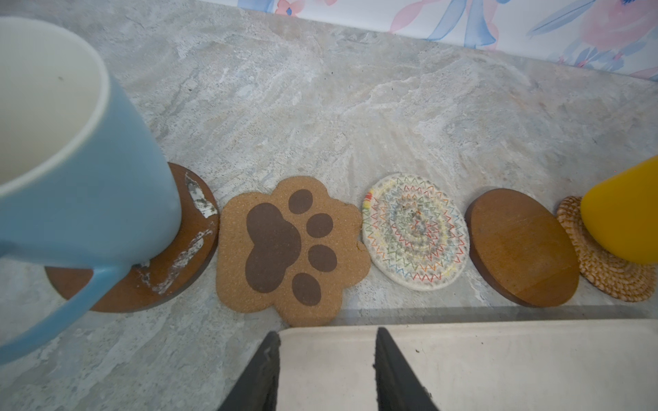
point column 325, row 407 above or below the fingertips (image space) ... Below
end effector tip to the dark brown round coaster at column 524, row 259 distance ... 8.6 inches
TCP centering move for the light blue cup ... 3.5 inches left and 2.0 inches up
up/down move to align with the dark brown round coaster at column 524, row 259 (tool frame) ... 1.7 inches down
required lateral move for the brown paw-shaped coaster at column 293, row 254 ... Left
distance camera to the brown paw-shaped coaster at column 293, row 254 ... 7.2 inches
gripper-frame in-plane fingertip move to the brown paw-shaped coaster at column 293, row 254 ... 0.9 inches left and 0.9 inches down
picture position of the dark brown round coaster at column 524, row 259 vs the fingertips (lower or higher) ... Higher
